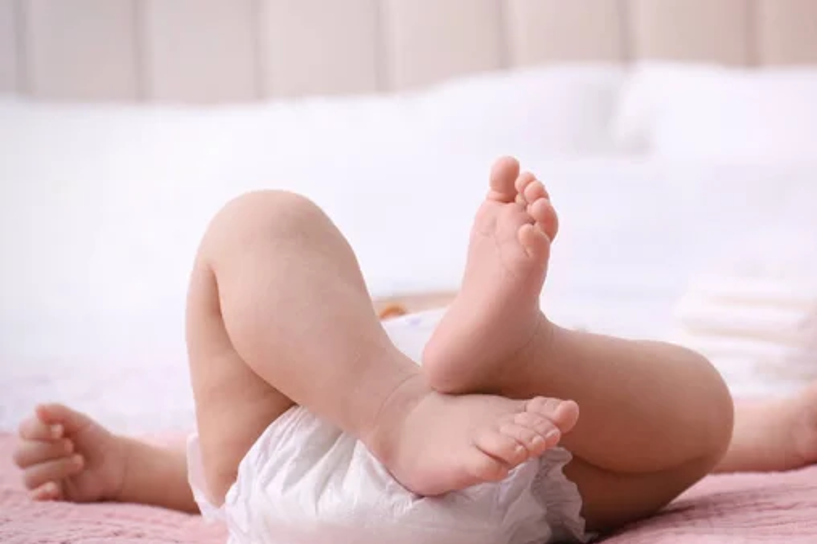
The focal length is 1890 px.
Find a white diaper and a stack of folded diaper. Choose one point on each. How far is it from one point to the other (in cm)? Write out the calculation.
White diaper: at (375, 511), depth ≈ 86.7 cm
Stack of folded diaper: at (811, 322), depth ≈ 135.5 cm
Difference in the image plane ≈ 29.8 cm
Depth difference = 135.5 - 86.7 = 48.8 cm
Total distance = sqrt(difference in the image plane^2 + depth difference^2) = sqrt(29.8^2 + 48.8^2) = 57.2 cm
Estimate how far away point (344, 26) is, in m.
1.898
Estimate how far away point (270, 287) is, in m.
0.882
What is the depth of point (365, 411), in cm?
86.9
